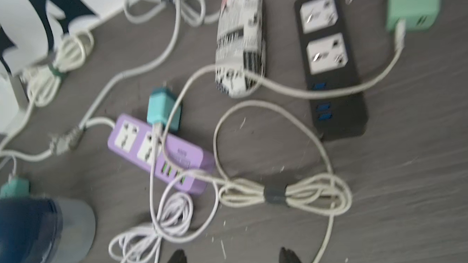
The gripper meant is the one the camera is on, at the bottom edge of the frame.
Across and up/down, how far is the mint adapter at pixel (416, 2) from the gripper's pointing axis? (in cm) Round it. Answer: Move the gripper 17 cm right and 9 cm up.
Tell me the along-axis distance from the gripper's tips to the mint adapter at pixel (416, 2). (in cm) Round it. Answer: It's 19 cm.
